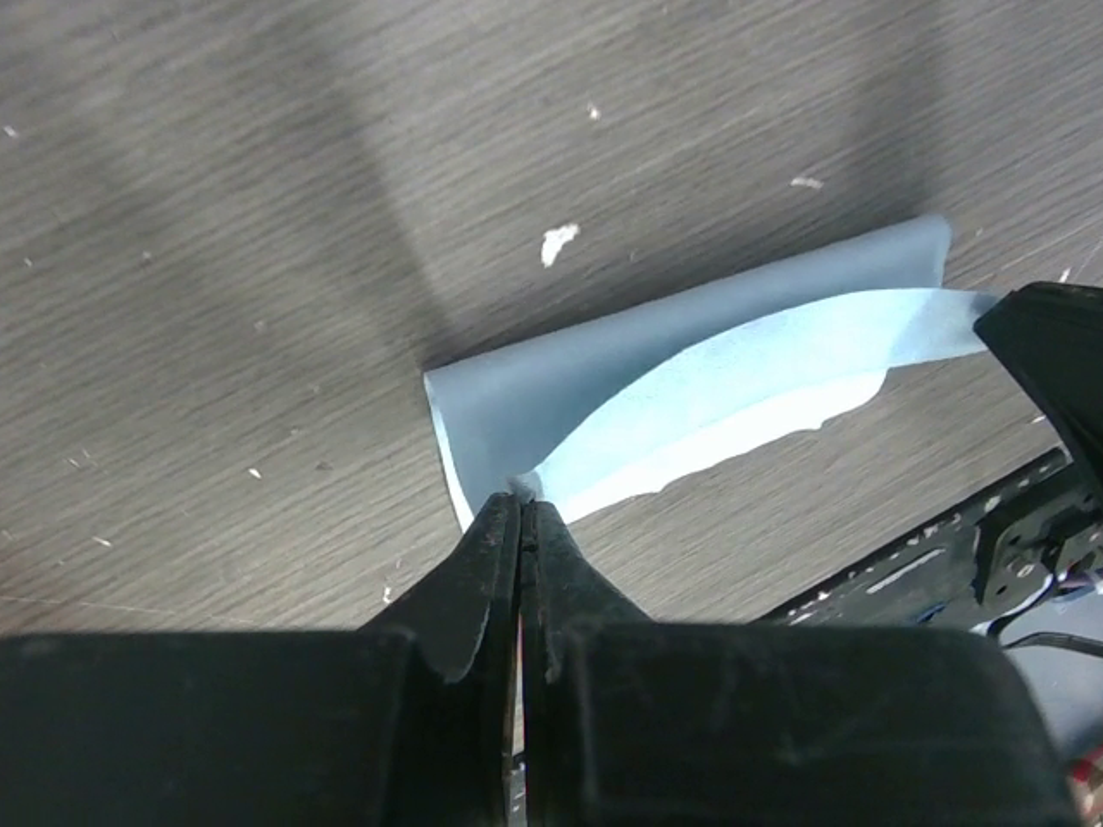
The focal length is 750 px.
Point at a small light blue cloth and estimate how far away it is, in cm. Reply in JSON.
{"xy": [617, 404], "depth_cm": 16.5}
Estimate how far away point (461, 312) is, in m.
0.161
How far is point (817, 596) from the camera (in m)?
0.301
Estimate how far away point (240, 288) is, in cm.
14.0
